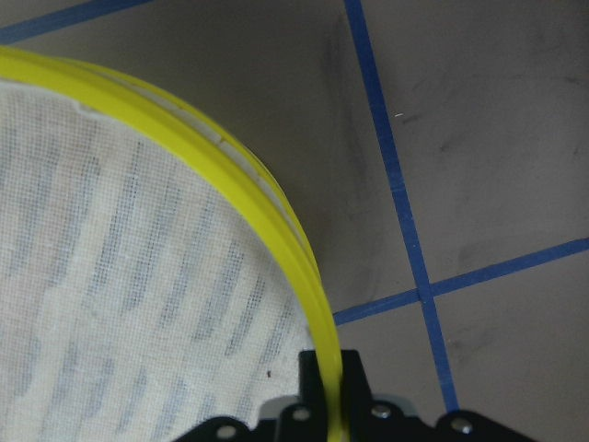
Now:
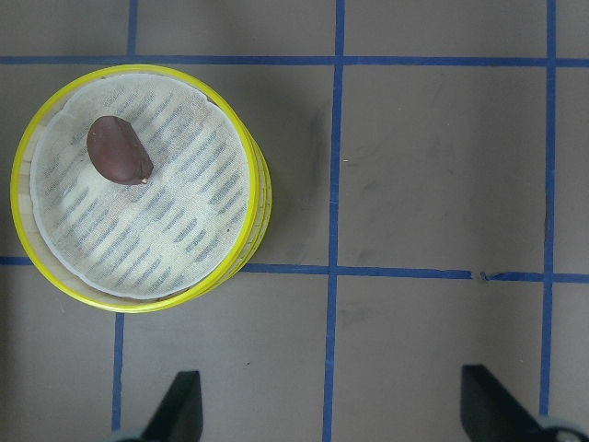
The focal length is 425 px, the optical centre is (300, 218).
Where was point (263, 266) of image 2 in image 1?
hidden
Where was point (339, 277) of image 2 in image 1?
[437, 299]
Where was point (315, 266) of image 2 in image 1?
[396, 295]
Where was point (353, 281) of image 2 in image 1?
[460, 297]
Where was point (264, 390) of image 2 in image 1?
out of view
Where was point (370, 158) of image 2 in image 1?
[437, 98]
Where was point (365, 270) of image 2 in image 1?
[474, 275]
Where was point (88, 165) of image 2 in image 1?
out of view
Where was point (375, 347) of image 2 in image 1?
[513, 375]
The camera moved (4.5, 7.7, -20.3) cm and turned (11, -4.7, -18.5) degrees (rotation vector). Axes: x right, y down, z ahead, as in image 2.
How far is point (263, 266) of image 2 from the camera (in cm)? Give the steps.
In image 1: hidden, so can't triangulate
Estimated depth ≈ 48.3 cm
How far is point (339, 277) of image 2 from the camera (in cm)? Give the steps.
In image 1: (437, 299)
Lens distortion: small
Corrected for the turn = (437, 299) rotated by (-11, 4.7, 18.5) degrees = (437, 441)
Parallax in y = 441 − 277 = 164 px
Pixels from centre = 441 − 218 = 223 px
Depth = (focal length × move down − pixels from centre × move ahead) ÷ parallax = (425 × 7.7 − 223 × (-20.3)) ÷ 164 = (3272.5 − (-4526.9)) ÷ 164 = 7799.4 ÷ 164 = 47.6 cm
